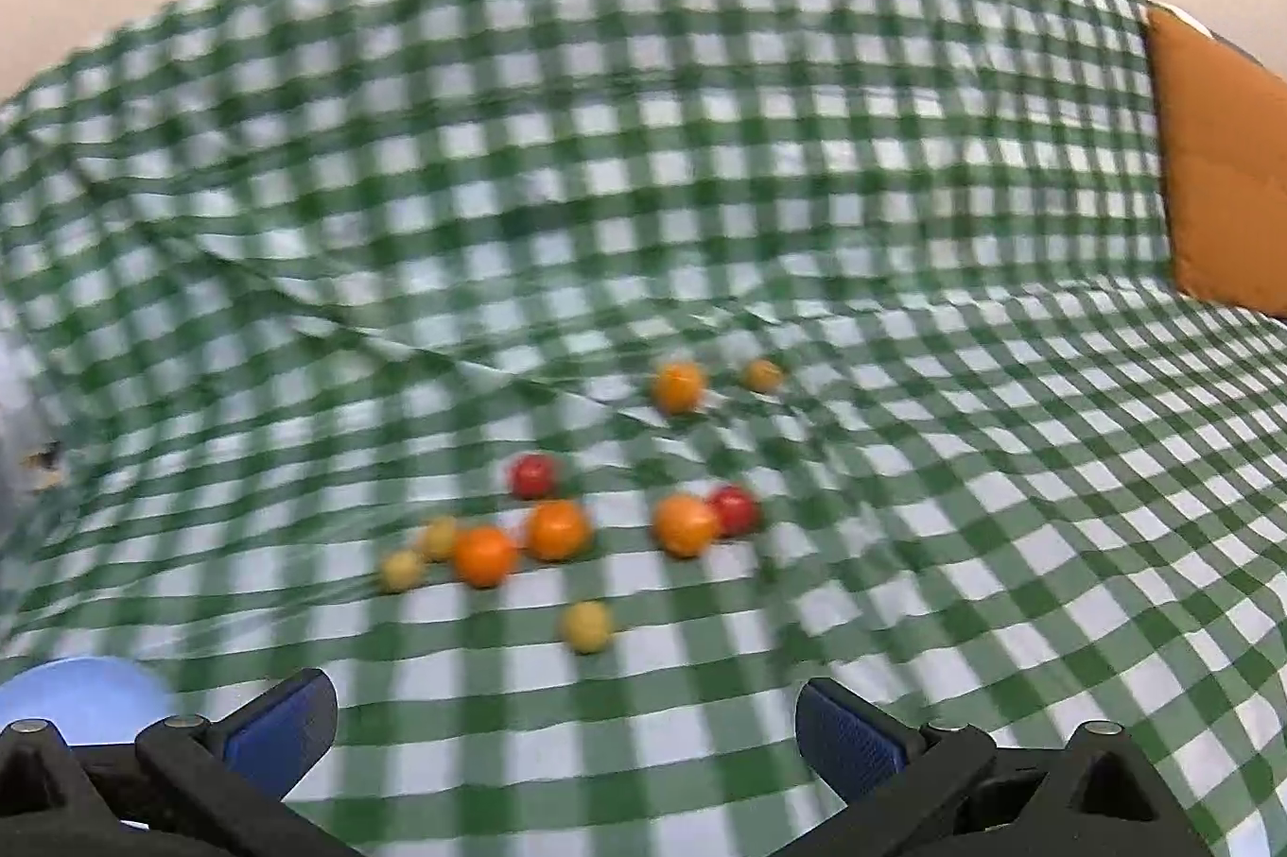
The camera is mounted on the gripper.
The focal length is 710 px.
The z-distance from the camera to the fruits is 16.5 inches.
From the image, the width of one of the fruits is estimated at 1.6 inches.
